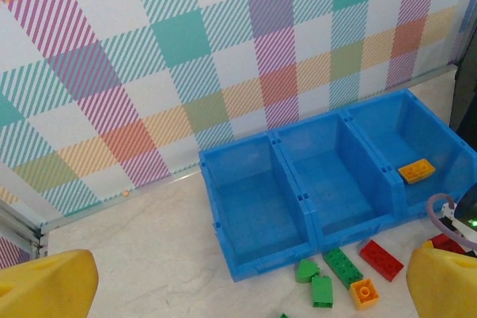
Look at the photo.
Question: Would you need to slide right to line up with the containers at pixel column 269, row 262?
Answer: yes

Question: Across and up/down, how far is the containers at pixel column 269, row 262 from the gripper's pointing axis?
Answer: Go 34 millimetres right and 321 millimetres down.

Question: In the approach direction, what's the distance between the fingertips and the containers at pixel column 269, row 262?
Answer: It's 309 millimetres.

